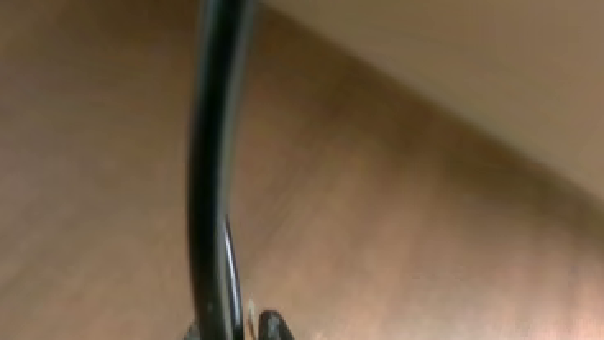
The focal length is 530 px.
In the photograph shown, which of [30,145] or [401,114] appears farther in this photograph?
[401,114]

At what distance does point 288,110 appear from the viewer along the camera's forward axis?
493 mm

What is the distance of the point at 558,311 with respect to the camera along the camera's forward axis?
1.571 feet

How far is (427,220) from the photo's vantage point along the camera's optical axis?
18.97 inches

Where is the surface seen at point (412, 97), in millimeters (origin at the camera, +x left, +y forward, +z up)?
(-113, 561, 75)

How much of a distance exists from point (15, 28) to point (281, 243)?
0.981 feet

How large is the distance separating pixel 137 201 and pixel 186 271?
0.066 metres

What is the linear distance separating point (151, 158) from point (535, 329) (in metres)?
0.341

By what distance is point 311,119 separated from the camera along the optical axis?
0.498m

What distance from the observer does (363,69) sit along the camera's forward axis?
55.9cm

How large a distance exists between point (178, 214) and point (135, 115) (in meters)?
0.098

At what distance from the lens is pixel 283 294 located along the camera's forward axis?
39.6cm

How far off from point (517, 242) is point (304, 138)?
0.701 feet

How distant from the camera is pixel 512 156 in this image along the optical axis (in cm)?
56.4

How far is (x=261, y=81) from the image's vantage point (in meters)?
0.503

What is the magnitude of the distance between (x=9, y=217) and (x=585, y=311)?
1.554ft

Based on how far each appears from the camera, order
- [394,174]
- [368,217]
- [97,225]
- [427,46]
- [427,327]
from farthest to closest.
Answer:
1. [427,46]
2. [394,174]
3. [368,217]
4. [427,327]
5. [97,225]

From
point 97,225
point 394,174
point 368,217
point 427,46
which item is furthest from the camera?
point 427,46

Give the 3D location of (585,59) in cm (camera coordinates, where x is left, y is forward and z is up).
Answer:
(-24.8, 48.9, 9.8)

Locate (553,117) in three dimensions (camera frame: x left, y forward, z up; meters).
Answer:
(-0.242, 0.537, 0.052)

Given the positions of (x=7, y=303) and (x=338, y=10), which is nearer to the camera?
(x=7, y=303)

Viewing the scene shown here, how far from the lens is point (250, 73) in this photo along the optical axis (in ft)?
1.649

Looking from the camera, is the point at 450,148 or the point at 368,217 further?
the point at 450,148
